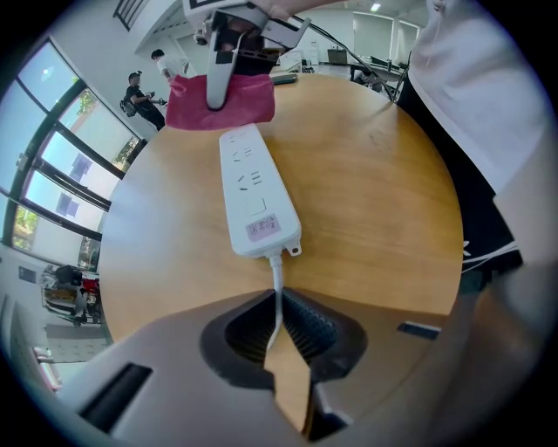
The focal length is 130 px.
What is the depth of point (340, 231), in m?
0.109
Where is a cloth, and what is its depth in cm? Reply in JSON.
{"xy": [250, 102], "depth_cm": 13.3}
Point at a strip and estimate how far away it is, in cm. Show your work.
Location: (252, 192)
Endpoints: (224, 209), (290, 198)
Span in pixels = √((290 - 224)² + (209 - 198)²) = 67 px
Physical span ≈ 5.6 cm
Depth = focal length × physical span / span in pixels = 130 × 5.6 / 67 = 10.9 cm
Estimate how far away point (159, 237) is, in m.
0.159
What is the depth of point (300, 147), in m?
0.154
